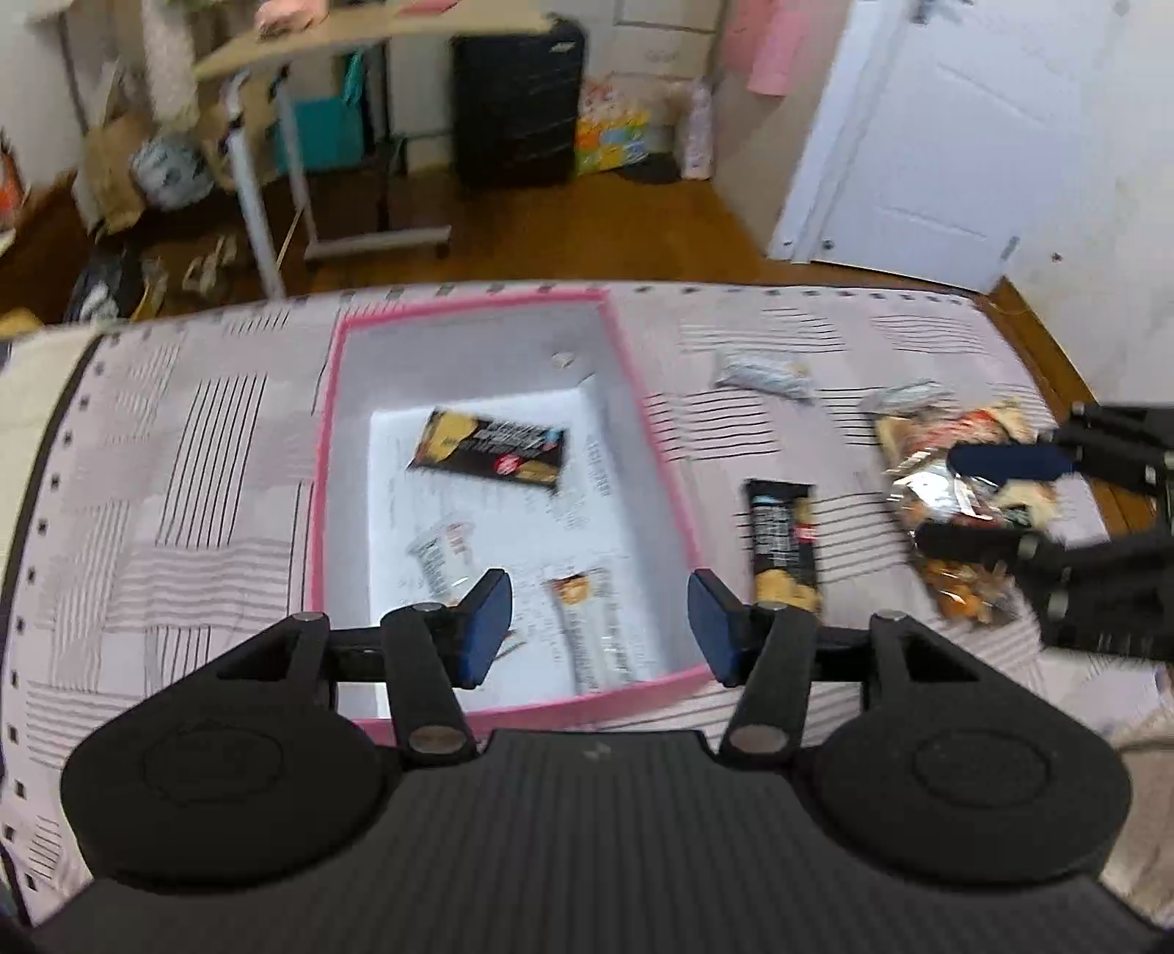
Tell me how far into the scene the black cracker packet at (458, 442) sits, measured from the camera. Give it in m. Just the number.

0.426

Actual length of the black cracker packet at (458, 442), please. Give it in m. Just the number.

0.116

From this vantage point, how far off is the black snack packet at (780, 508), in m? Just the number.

0.418

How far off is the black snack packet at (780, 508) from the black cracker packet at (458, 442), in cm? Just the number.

26.1

